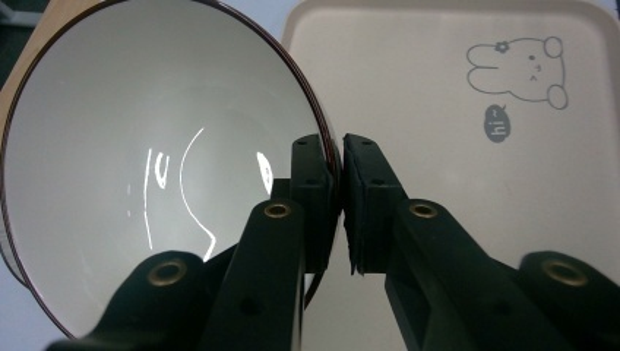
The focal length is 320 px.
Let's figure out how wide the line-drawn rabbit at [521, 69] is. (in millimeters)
72 mm
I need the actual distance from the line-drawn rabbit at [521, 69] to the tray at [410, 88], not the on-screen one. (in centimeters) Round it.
9 cm
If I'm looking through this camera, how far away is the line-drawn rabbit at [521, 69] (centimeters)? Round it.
25 cm
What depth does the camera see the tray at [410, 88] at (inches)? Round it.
10 in
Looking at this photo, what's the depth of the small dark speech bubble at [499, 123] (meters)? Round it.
0.24 m
